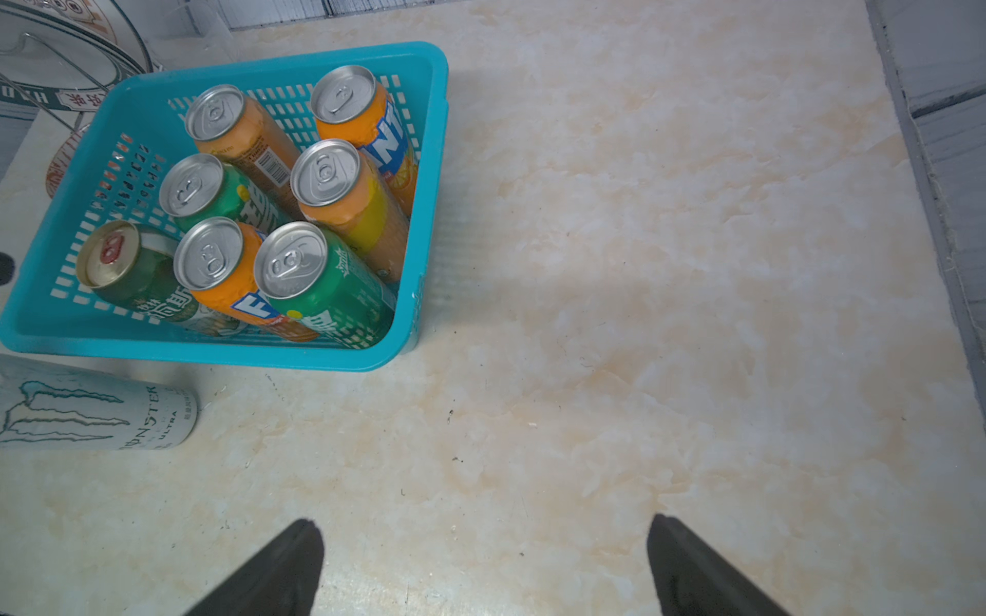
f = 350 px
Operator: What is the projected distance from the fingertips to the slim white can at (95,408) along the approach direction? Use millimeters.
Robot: 144 millimeters
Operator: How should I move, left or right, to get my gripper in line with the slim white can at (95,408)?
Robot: left
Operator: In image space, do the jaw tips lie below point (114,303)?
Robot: yes
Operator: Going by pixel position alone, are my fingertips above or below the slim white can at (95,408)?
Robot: below
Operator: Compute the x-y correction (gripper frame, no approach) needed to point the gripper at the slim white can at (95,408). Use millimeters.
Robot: left 300 millimeters, down 82 millimeters
